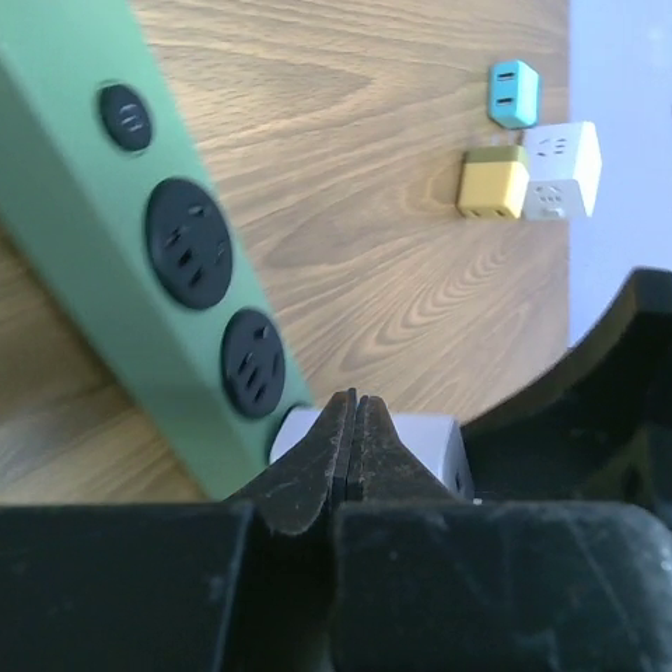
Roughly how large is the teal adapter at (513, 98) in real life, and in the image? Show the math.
Physical span ≈ 4.9 cm
Opposite edges: (512, 129), (515, 61)
Span in the image = √((515 − 512)² + (129 − 61)²) = 68 px
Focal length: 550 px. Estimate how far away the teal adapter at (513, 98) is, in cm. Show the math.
Depth = focal length × physical span ÷ span in the image = 550 × 4.9 ÷ 68 = 39.6 cm
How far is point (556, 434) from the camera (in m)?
0.157
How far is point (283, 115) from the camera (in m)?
0.229
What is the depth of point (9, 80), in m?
0.113
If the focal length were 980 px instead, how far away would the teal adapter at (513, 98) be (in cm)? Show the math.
Depth = focal length × physical span ÷ span in the image = 980 × 4.9 ÷ 68 = 70.6 cm
